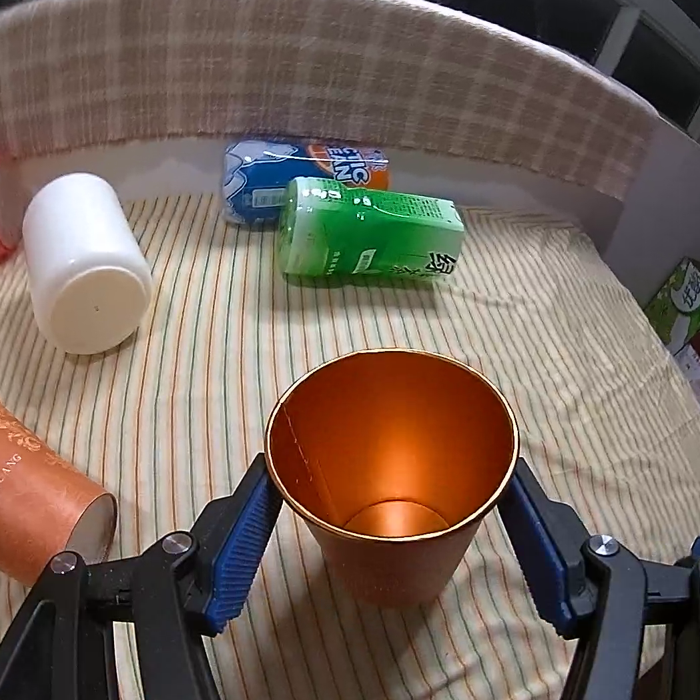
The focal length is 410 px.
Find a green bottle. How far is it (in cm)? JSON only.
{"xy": [372, 235], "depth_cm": 25.1}
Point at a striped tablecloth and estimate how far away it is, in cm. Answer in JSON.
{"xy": [518, 350], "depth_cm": 28.9}
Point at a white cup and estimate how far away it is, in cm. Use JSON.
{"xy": [84, 262], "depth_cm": 15.2}
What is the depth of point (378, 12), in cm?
22.0
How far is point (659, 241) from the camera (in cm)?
54.3
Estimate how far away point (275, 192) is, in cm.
26.7
